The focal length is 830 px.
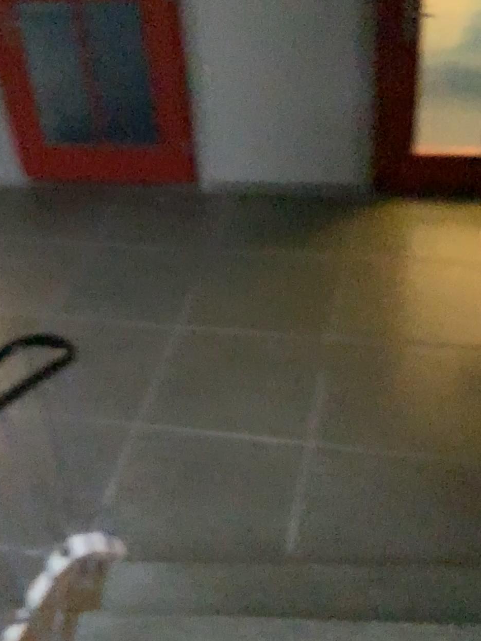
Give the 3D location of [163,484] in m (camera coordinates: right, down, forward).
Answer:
(-0.30, 0.64, 3.23)

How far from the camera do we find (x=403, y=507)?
10.0ft

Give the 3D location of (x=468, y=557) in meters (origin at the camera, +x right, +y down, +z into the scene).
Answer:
(0.76, 0.79, 2.80)

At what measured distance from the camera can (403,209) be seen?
4.71m

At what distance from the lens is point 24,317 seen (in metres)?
4.16

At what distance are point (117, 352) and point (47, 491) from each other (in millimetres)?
868

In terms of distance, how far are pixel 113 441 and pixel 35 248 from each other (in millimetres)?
1692

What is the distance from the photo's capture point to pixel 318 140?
15.5ft

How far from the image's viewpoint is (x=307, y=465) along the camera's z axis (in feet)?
10.7

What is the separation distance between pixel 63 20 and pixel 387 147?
195 cm

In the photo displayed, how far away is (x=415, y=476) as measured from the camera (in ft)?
10.4

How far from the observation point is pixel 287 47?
443 centimetres

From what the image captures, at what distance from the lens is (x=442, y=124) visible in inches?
185

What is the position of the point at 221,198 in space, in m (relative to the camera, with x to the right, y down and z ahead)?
(-0.11, -0.72, 4.94)

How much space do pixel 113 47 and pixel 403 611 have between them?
3477 millimetres

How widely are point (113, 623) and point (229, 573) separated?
1.49 feet

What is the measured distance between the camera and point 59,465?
10.9ft

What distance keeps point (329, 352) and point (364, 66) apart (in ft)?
5.44
